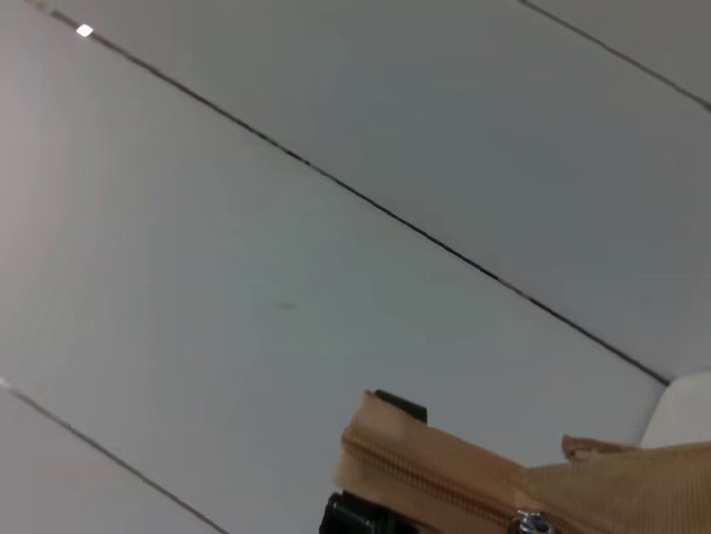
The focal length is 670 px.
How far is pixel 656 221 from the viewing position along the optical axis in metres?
0.578

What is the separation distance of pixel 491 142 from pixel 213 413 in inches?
15.57

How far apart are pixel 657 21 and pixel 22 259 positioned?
2.029ft

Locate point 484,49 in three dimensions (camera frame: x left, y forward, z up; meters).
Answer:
(-0.097, 0.539, 0.175)

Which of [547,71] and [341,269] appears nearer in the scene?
[547,71]

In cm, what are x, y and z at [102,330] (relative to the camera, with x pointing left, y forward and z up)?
(27.0, 70.3, -6.5)

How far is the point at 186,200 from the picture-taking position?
0.713 metres

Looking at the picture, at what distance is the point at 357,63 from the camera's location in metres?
0.591

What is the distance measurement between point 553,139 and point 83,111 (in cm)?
47.0

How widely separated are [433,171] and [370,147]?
2.62 inches

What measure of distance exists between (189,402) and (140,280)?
0.137 m

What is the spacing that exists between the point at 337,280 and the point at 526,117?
0.916 ft

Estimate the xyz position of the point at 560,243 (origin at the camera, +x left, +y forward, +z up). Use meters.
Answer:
(-0.186, 0.636, 0.024)

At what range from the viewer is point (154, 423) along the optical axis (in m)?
0.705

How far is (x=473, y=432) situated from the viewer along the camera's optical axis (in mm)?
734

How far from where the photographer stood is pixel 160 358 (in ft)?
2.329

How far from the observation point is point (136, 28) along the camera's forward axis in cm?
66.7

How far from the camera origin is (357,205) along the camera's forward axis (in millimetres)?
737

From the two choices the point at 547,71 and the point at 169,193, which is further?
the point at 169,193

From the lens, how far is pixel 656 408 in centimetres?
74.7
